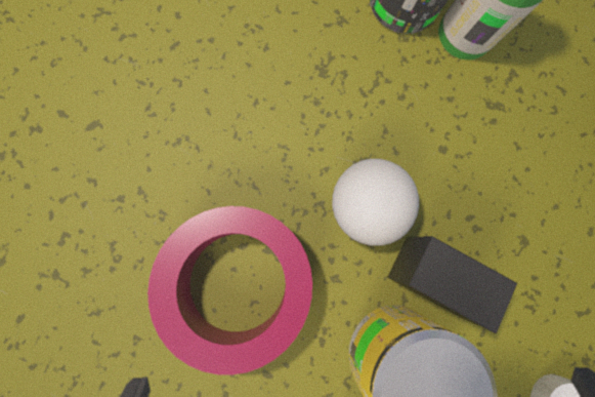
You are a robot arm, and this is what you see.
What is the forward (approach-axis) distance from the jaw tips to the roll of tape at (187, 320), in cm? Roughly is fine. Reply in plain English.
The approach-axis offset between the TCP and the roll of tape at (187, 320) is 17cm.
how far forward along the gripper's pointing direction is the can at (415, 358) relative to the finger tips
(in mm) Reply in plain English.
Only counting the approach direction, the can at (415, 358) is forward of the fingertip plane by 115mm.
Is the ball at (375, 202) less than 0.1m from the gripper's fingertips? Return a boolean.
False
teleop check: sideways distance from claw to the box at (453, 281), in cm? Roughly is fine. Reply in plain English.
The arm's lateral step to align the jaws with the box at (453, 281) is 8cm right.
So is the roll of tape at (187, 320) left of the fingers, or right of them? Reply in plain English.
For alignment with the roll of tape at (187, 320), the direction of travel is left.
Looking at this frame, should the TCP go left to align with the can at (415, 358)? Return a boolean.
False
